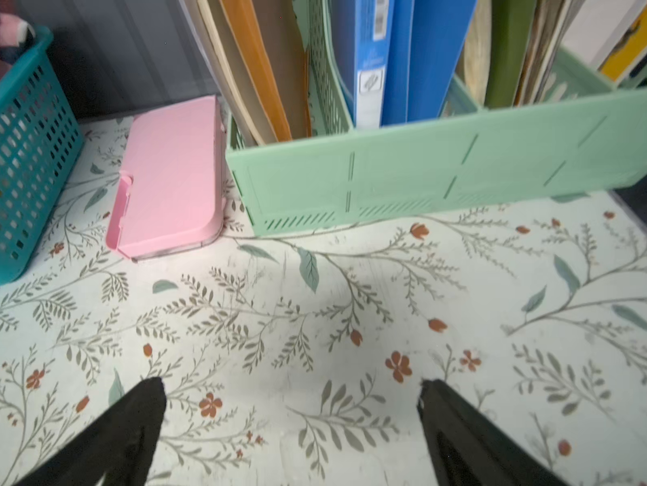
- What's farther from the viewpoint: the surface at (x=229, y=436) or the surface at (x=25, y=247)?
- The surface at (x=25, y=247)
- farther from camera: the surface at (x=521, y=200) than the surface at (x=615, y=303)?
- Yes
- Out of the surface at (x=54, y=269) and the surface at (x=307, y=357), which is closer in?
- The surface at (x=307, y=357)
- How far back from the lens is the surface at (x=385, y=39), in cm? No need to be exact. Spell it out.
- Fourteen centimetres
